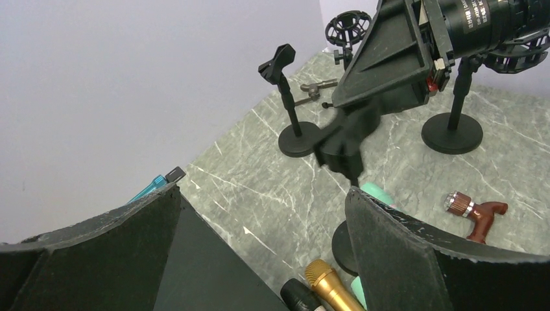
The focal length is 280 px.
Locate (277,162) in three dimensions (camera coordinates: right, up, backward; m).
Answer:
(0.007, -0.012, -0.673)

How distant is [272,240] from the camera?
0.546m

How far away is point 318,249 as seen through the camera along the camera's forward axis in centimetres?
50.9

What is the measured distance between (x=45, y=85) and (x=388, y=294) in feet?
2.056

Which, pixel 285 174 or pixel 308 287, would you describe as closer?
pixel 308 287

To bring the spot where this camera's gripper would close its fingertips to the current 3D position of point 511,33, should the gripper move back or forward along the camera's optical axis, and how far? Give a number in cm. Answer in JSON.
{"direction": "forward", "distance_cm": 7.7}

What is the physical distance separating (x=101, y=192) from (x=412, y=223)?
27.50 inches

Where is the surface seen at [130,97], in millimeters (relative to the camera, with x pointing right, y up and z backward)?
(-309, 129, -600)

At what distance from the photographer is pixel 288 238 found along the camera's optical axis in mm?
539

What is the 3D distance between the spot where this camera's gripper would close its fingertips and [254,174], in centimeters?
52.1

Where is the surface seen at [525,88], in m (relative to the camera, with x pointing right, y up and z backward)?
(0.562, 0.154, -0.619)

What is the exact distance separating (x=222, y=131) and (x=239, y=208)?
0.270 metres

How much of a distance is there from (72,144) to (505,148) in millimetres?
849

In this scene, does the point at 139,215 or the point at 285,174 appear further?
the point at 285,174

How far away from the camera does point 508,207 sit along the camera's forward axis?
1.513ft

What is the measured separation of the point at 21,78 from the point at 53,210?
27.0 centimetres

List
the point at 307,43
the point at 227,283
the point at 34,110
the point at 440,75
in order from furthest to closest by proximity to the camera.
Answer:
the point at 307,43, the point at 34,110, the point at 227,283, the point at 440,75

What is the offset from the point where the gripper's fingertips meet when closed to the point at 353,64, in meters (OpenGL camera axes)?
(0.073, 0.097, -0.089)

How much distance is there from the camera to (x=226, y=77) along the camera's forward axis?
74.2cm

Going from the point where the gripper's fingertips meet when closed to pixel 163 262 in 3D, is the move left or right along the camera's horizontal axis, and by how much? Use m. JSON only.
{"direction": "left", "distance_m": 0.044}

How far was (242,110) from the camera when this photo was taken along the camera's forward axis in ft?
2.684

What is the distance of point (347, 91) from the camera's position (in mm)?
242

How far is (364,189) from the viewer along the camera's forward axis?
54.7 cm

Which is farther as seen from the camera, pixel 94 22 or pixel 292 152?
pixel 292 152

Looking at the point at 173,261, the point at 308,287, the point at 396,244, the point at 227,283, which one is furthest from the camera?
the point at 308,287

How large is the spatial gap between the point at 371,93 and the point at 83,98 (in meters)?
0.553

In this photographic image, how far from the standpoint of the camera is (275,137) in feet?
2.395
